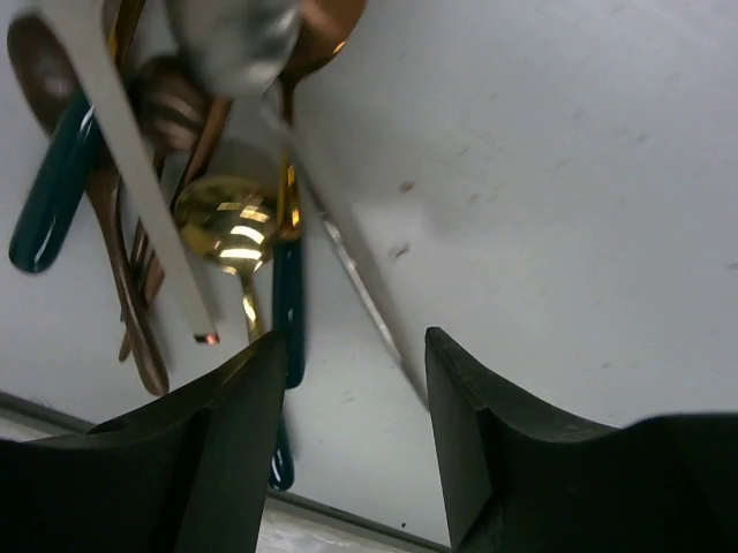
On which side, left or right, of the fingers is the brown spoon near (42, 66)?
left

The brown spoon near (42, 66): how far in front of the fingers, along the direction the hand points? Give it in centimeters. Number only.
5.8

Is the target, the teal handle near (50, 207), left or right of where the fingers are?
left

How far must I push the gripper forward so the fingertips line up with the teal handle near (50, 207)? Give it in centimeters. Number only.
3.9

